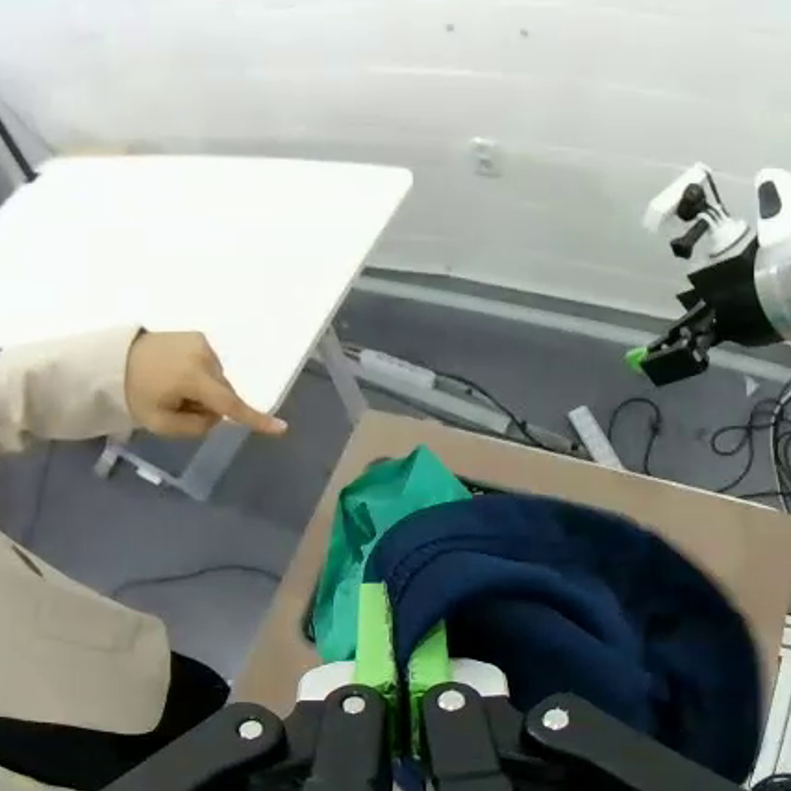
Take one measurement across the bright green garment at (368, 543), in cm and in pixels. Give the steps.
True size ≈ 20.8 cm
Edges: (313, 619), (434, 455)
Size in the image = √((434 − 313)² + (619 − 455)²) = 204 px
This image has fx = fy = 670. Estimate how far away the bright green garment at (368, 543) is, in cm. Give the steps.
Depth = focal length × true size ÷ size in the image = 670 × 20.8 ÷ 204 = 68.3 cm
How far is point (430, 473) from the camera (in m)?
0.678
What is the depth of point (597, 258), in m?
1.842
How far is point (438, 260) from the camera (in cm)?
211.6
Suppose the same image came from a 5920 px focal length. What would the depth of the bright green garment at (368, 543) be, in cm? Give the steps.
Depth = focal length × true size ÷ size in the image = 5920 × 20.8 ÷ 204 = 603.6 cm
